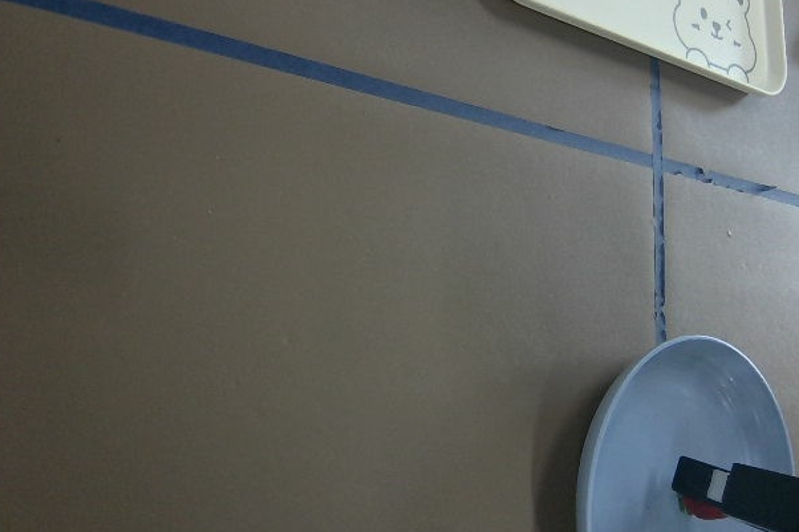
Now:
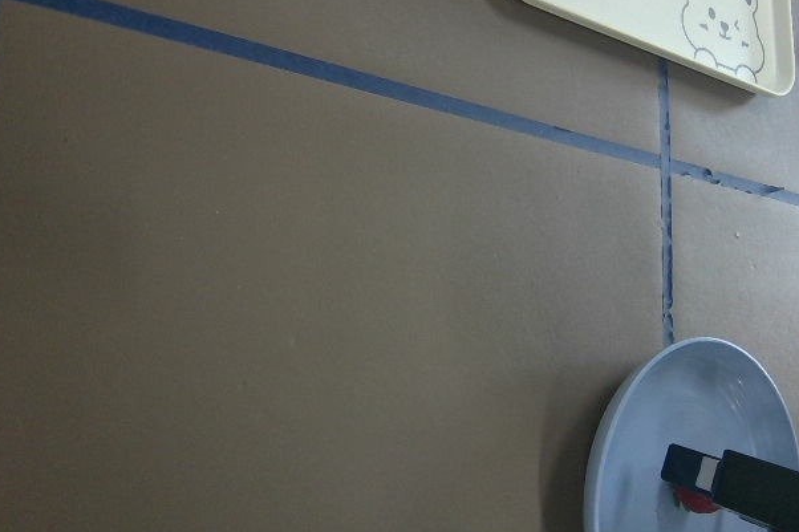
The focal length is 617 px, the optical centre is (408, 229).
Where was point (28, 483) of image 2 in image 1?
[21, 482]
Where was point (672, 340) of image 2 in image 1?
[664, 338]
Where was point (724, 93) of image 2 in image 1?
[716, 92]
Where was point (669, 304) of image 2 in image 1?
[661, 302]
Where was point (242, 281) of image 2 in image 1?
[234, 281]
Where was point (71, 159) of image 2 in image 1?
[63, 159]
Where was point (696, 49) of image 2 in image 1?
[688, 49]
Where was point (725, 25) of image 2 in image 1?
[717, 25]
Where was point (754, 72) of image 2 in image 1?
[746, 71]
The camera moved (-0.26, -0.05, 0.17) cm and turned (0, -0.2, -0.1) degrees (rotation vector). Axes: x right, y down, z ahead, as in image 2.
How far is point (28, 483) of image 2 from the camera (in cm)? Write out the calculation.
Match in image 1: (21, 482)
Lens distortion: small
Without the rotation = (21, 482) rotated by (0, 0.2, 0.1) degrees = (24, 481)
Parallax in x = 24 - 28 = -4 px, too small to triangulate
Depth by eye ~ 23.0 cm
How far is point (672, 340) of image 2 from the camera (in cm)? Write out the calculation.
Match in image 1: (664, 338)
Lens distortion: small
Without the rotation = (664, 338) rotated by (0, 0.2, 0.1) degrees = (666, 339)
Parallax in x = 666 - 672 = -6 px, too small to triangulate
Depth by eye ~ 41.5 cm
